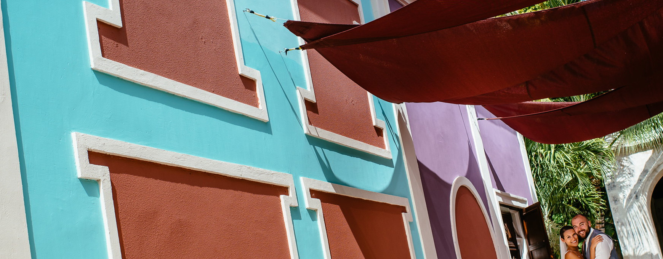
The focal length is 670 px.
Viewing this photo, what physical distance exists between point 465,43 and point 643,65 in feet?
6.55

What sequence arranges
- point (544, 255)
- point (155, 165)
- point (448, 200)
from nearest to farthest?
point (155, 165)
point (448, 200)
point (544, 255)

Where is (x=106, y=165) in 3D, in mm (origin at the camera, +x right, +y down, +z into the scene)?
(-1103, 177, 3346)

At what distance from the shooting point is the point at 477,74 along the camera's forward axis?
4880mm

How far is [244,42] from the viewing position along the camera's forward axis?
15.8 feet

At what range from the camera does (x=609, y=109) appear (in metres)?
6.58

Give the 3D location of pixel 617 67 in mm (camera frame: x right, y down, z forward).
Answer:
(2396, -517, 5514)

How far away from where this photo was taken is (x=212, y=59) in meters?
4.39

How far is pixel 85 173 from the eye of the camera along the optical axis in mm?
3176

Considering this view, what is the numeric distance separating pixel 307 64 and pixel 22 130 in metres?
2.78

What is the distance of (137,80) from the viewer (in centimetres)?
370

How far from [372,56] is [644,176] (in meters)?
17.2

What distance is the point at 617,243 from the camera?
64.2ft

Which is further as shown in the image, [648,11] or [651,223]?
[651,223]

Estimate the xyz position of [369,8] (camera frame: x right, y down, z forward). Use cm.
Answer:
(41, -129, 711)

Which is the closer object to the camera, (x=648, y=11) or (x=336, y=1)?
(x=648, y=11)

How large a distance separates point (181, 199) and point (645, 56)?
3.89m

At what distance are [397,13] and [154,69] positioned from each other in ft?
4.73

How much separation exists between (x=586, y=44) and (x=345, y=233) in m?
2.27

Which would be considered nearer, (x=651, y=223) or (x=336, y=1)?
(x=336, y=1)

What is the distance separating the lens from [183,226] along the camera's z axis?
3.66 meters

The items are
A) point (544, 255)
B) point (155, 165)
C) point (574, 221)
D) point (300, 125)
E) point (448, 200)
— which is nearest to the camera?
point (155, 165)

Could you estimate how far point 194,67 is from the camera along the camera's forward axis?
4.19m
